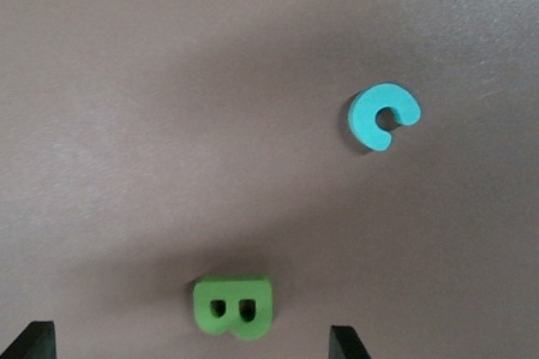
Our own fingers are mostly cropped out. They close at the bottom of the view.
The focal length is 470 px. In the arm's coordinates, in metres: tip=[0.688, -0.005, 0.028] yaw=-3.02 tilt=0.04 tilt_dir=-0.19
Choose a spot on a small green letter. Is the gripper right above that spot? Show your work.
Small green letter: pixel (231, 304)
Spot straight below the gripper: (198, 323)
Gap right in the image: about 0.013 m
Gap up in the image: about 0.007 m
Image right, in the arm's axes = (cos(yaw), sin(yaw)) = (cos(-3.02), sin(-3.02)) = (-0.993, -0.121)
Image up, in the arm's axes = (-sin(yaw), cos(yaw)) = (0.121, -0.993)
Move = gap right * image right + gap up * image up = 0.013 * (-0.993, -0.121) + 0.007 * (0.121, -0.993) = (-0.012, -0.009) m
Goal = tip + move = (0.688, -0.005) + (-0.012, -0.009) = (0.676, -0.014) m
Length of the move = sqrt((-0.012)^2 + (-0.009)^2) = 0.015 m
Lined up (within 0.02 m)? 0.015 < 0.02, so yes
